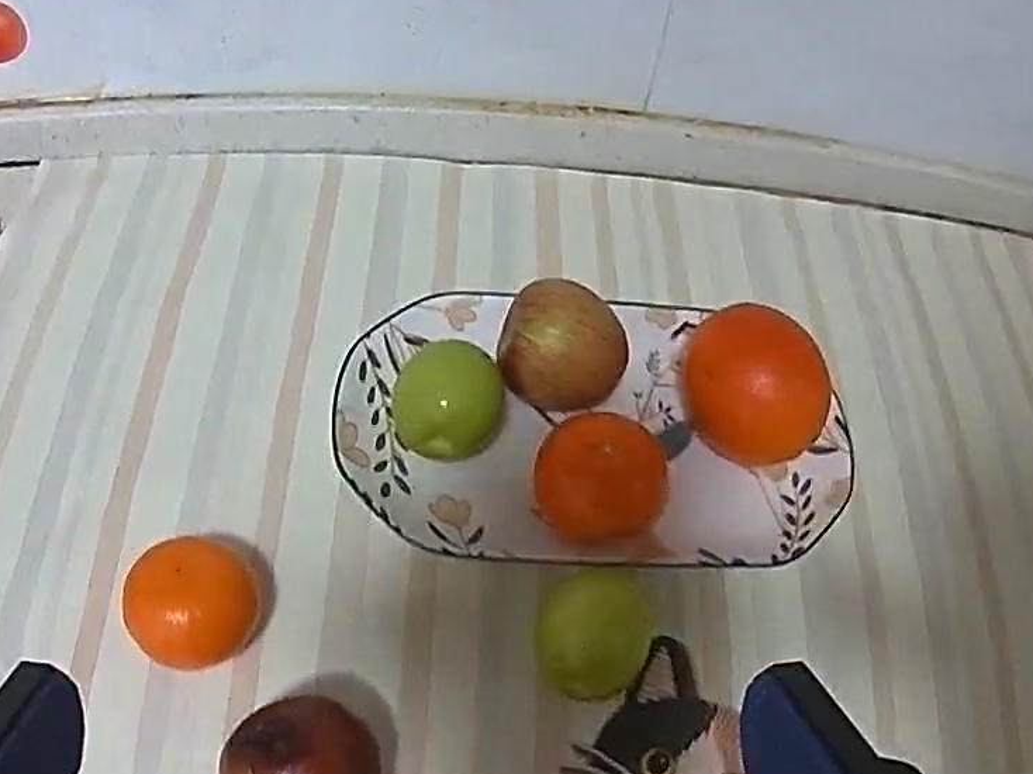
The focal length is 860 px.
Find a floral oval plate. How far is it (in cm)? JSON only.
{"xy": [804, 529], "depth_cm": 40.9}
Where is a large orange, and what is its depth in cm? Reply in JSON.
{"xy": [756, 382], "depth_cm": 39.6}
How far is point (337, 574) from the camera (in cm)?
42.1
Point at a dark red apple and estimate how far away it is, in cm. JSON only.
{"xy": [300, 769], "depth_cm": 31.3}
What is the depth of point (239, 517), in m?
0.437
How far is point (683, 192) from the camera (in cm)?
56.7
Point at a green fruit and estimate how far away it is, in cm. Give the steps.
Location: (444, 403)
Endpoints: (448, 339), (448, 460)
Apparent size = 460 - 339 = 121 px
True size ≈ 5.9 cm
Distance = focal length · true size / apparent size = 860 · 5.9 / 121 = 41.9 cm
